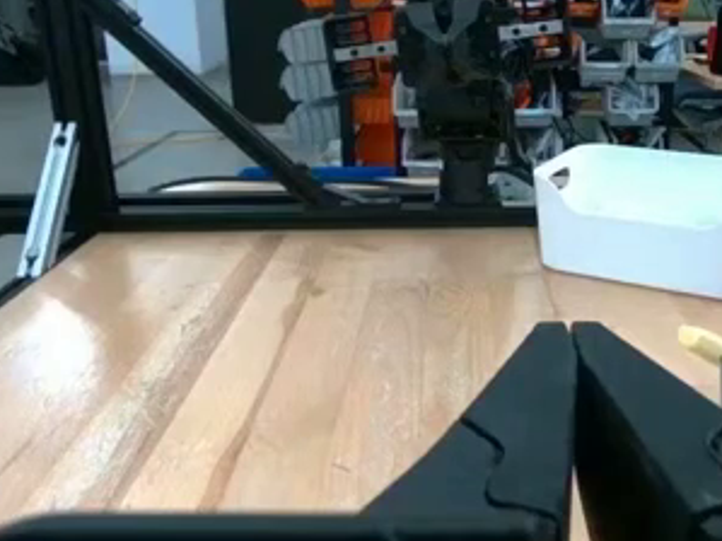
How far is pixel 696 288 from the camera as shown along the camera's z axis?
56.5 centimetres

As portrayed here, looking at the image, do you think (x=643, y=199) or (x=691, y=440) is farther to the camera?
(x=643, y=199)

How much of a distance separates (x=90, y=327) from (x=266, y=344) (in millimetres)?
135

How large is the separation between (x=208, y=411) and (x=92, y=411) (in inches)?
2.68

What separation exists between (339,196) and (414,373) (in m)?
0.312

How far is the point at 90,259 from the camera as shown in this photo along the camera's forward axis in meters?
0.737

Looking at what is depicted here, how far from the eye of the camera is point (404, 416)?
453mm

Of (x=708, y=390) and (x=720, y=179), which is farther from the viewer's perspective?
(x=720, y=179)

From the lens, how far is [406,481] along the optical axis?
0.214ft

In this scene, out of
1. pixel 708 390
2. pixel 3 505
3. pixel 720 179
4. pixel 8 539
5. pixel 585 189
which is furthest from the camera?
pixel 585 189

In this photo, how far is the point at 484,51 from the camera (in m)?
0.556

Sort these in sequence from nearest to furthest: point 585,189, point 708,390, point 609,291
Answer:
point 708,390
point 609,291
point 585,189

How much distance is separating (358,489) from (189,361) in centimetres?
18.5

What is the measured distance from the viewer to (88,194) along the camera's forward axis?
784 millimetres

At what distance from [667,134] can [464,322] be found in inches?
79.01

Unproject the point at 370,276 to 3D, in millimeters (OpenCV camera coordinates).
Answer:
(11, 4, 656)

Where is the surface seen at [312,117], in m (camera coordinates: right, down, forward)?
(-0.169, -0.576, 2.956)

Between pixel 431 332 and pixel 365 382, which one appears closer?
pixel 365 382

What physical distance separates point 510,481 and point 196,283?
0.618m

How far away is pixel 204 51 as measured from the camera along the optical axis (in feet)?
16.947

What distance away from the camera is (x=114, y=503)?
0.406 meters

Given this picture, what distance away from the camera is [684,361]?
0.482 m

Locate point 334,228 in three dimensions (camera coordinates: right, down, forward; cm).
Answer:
(-2.2, -4.2, 77.3)
